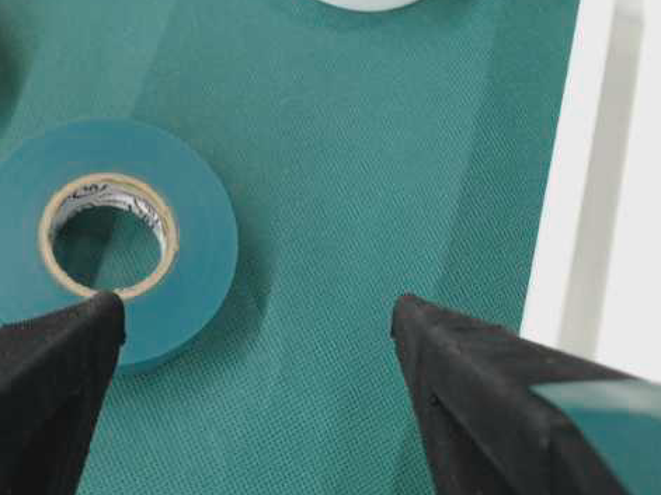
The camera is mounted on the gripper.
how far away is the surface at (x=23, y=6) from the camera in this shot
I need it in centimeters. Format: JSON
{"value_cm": 28.3}

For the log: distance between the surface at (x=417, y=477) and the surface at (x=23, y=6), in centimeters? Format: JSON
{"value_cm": 18.7}

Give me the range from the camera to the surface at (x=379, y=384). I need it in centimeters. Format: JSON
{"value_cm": 27.1}

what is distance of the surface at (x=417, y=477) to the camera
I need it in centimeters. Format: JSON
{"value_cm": 26.4}

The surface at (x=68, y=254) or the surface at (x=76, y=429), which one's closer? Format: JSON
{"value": "surface at (x=76, y=429)"}

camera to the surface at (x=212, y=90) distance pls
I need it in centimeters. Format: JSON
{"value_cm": 28.9}

